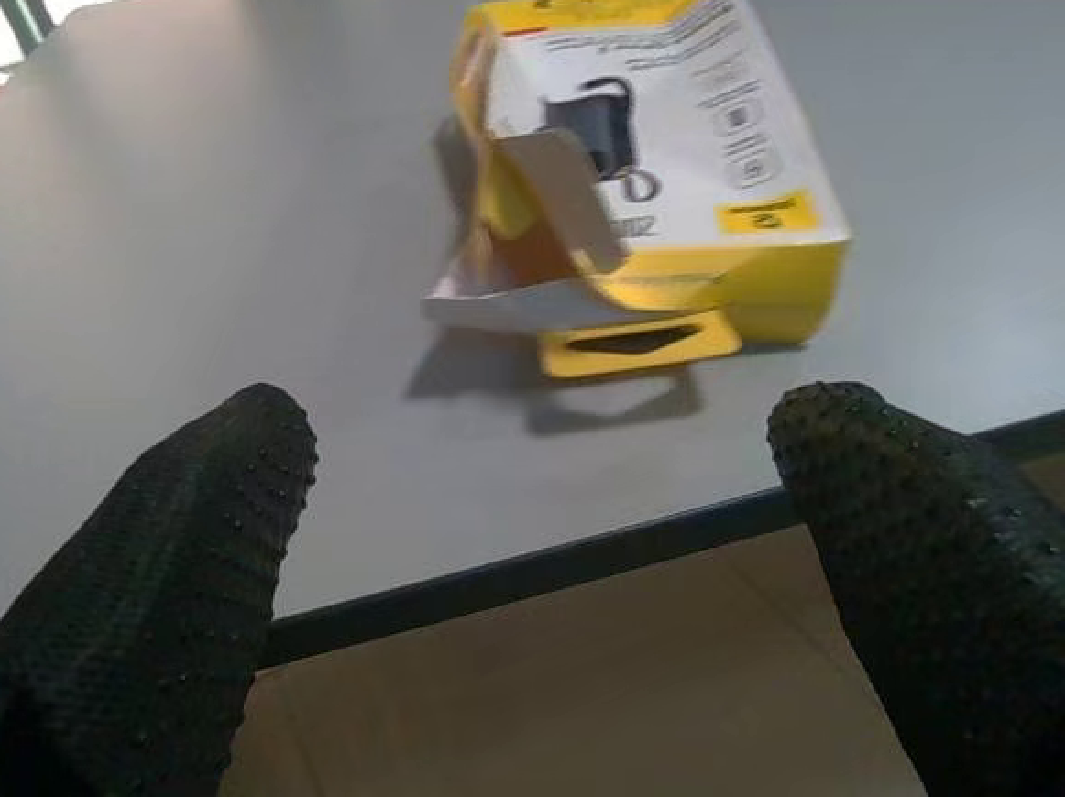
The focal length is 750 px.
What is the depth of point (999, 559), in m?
0.06
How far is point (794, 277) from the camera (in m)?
0.19
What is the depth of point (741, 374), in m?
0.20
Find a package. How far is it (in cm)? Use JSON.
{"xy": [646, 158], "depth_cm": 23.6}
